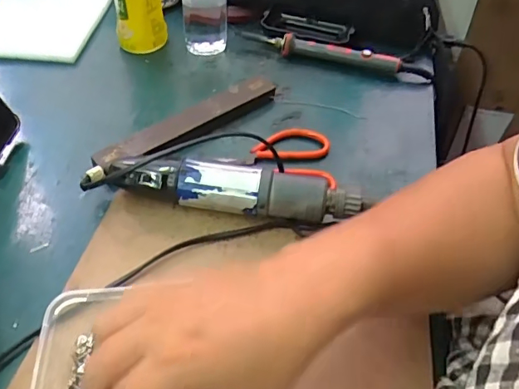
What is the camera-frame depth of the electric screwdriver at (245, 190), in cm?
41.6
